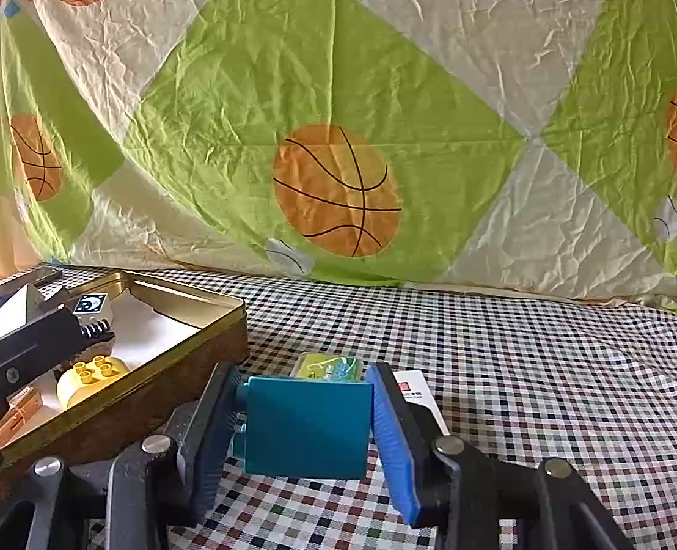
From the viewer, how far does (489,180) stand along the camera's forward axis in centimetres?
41.3

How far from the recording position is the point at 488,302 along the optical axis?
45.7cm

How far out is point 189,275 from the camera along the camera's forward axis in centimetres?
51.5

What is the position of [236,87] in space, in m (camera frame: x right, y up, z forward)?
(-0.120, 0.230, 0.406)

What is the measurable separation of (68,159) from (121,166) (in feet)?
0.35

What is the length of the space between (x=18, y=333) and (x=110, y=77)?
49.2cm

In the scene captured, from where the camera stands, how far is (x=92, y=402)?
0.18 metres

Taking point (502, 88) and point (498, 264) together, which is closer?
point (502, 88)

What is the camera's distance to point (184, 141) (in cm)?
43.8

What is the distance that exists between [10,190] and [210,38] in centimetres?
50.1

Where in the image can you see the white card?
(418,399)

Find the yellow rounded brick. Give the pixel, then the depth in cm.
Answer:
[91, 381], 20.2 cm

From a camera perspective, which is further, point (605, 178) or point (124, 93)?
point (124, 93)

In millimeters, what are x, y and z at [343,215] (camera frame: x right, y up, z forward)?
(6, 71, 445)

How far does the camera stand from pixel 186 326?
36.7cm

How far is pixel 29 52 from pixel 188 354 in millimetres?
637

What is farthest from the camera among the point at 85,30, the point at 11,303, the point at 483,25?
the point at 85,30

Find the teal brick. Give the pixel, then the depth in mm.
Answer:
(308, 426), 107 mm

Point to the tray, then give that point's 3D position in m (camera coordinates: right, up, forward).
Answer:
(198,344), at (-0.104, -0.052, 0.264)

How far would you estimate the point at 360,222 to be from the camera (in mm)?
445

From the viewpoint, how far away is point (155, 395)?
22.4 centimetres
